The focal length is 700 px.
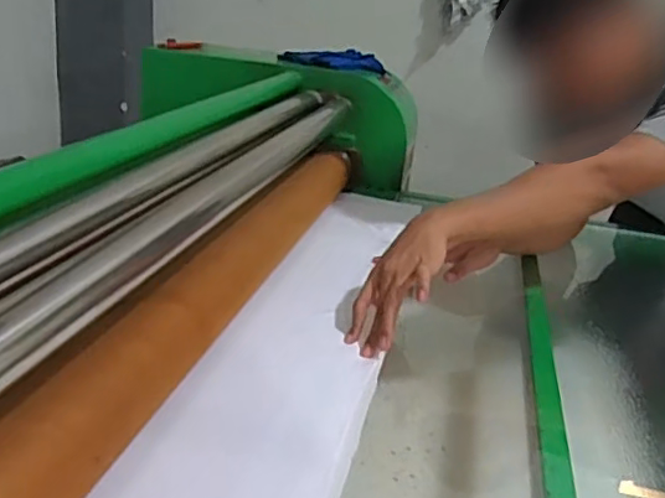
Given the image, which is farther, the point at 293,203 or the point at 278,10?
the point at 278,10

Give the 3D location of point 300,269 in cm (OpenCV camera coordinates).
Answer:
(-4.8, 3.1, 105.4)

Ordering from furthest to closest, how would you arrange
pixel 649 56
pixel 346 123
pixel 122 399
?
pixel 346 123 → pixel 649 56 → pixel 122 399

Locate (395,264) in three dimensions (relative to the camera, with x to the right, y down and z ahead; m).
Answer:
(0.076, 0.019, 0.854)

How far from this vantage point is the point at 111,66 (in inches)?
81.55

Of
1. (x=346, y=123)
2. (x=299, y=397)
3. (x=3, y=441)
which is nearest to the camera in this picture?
(x=3, y=441)

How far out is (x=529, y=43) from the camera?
1.110 m

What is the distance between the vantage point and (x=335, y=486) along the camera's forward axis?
608mm

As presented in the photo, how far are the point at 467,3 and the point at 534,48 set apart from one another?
80.4cm

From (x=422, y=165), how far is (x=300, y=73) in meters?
0.737

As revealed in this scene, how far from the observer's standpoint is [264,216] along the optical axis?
3.228ft

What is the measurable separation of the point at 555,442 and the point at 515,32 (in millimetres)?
660

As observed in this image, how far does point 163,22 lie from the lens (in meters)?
2.155

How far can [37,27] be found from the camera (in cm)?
186.8

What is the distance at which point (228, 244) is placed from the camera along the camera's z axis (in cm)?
87.0

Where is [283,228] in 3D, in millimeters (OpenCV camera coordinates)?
(-73, -31, 1042)

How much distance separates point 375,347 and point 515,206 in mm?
262

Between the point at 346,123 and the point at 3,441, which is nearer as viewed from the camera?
the point at 3,441

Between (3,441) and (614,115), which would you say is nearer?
(3,441)

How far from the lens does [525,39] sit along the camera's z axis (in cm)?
110.6

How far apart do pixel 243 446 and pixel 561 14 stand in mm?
819

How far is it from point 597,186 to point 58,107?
5.459 feet

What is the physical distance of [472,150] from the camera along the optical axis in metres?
1.959
